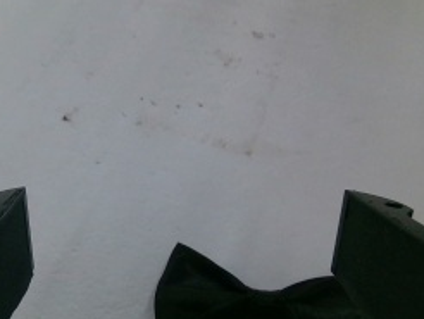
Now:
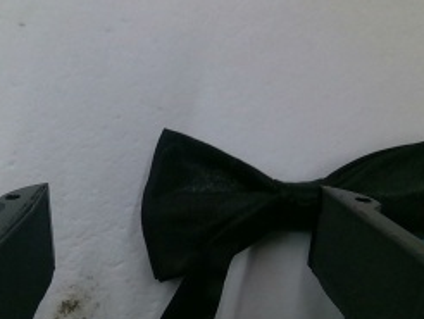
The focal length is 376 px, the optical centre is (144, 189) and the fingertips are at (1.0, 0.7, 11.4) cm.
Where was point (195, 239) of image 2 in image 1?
out of view
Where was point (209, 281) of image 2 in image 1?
out of view
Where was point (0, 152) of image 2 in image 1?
[68, 242]
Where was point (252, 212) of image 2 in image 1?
[227, 304]
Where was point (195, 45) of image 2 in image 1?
[207, 191]
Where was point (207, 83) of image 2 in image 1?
[212, 216]
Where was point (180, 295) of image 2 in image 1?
out of view
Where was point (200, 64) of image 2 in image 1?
[209, 203]
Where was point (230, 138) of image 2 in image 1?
[221, 255]
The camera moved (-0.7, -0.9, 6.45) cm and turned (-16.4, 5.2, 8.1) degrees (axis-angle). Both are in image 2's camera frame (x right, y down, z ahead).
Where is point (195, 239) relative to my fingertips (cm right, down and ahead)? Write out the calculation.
Same point in image 1: out of view, so can't triangulate
Depth by eye ≈ 10.4 cm
Right of the camera = (x − centre x) × depth / focal length = (195 − 144) × 10.4 / 376 = 1.4 cm
Down from the camera = (y − centre y) × depth / focal length = (239 − 189) × 10.4 / 376 = 1.4 cm
From the fingertips = (right, down, depth) − fingertips = (1.4, 1.4, 10.4) − (1.0, 0.7, 11.4) = (0.4, 0.7, -1.0) cm
Is that point where the fingertips would close? yes
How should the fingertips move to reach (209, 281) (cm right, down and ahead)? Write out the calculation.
Same point in image 1: out of view, so can't triangulate
Depth by eye ≈ 11.1 cm
Right of the camera = (x − centre x) × depth / focal length = (209 − 144) × 11.1 / 376 = 1.9 cm
Down from the camera = (y − centre y) × depth / focal length = (281 − 189) × 11.1 / 376 = 2.7 cm
From the fingertips = (right, down, depth) − fingertips = (1.9, 2.7, 11.1) − (1.0, 0.7, 11.4) = (0.9, 2.0, -0.3) cm
Is that point where the fingertips would close? no
